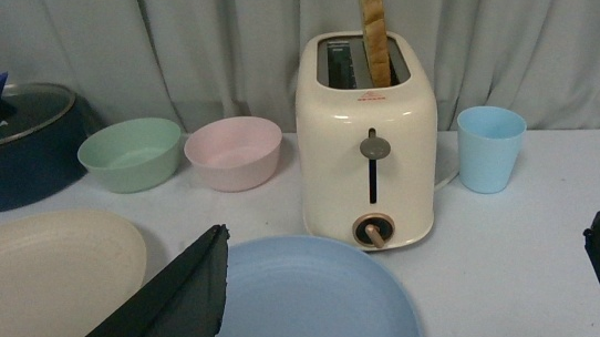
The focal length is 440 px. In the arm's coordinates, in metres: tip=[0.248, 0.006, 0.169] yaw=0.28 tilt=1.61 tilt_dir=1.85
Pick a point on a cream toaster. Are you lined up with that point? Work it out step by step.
Cream toaster: pixel (368, 139)
Where the gripper would land, going straight down: below the image
Error right in the image ≈ 0.000 m
Error up in the image ≈ 0.237 m
Image right, in the arm's axes = (cos(yaw), sin(yaw)) = (cos(0.28), sin(0.28)) = (0.961, 0.276)
Image up, in the arm's axes = (-sin(yaw), cos(yaw)) = (-0.276, 0.961)
Move = error right × image right + error up × image up = 0.000 × (0.961, 0.276) + 0.237 × (-0.276, 0.961) = (-0.065, 0.228) m
Target = tip + move = (0.248, 0.006) + (-0.065, 0.228) = (0.183, 0.234) m
Distance to move = √((-0.065)² + 0.228²) = 0.237 m
Lined up (within 0.02 m)? 0.237 ≥ 0.02, so no
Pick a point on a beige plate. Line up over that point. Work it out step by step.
Beige plate: pixel (72, 264)
Where the gripper would land, going straight down: below the image
Error right in the image ≈ -0.292 m
Error up in the image ≈ 0.238 m
Image right, in the arm's axes = (cos(yaw), sin(yaw)) = (cos(0.28), sin(0.28)) = (0.961, 0.276)
Image up, in the arm's axes = (-sin(yaw), cos(yaw)) = (-0.276, 0.961)
Move = error right × image right + error up × image up = -0.292 × (0.961, 0.276) + 0.238 × (-0.276, 0.961) = (-0.346, 0.148) m
Target = tip + move = (0.248, 0.006) + (-0.346, 0.148) = (-0.098, 0.154) m
Distance to move = √((-0.346)² + 0.148²) = 0.376 m
Lined up before moving (within 0.02 m)? 0.376 ≥ 0.02, so no
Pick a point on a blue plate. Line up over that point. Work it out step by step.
Blue plate: pixel (318, 316)
Where the gripper would land, going straight down: below the image
Error right in the image ≈ -0.046 m
Error up in the image ≈ 0.179 m
Image right, in the arm's axes = (cos(yaw), sin(yaw)) = (cos(0.28), sin(0.28)) = (0.961, 0.276)
Image up, in the arm's axes = (-sin(yaw), cos(yaw)) = (-0.276, 0.961)
Move = error right × image right + error up × image up = -0.046 × (0.961, 0.276) + 0.179 × (-0.276, 0.961) = (-0.094, 0.159) m
Target = tip + move = (0.248, 0.006) + (-0.094, 0.159) = (0.154, 0.165) m
Distance to move = √((-0.094)² + 0.159²) = 0.185 m
Lined up before moving (within 0.02 m)? 0.185 ≥ 0.02, so no
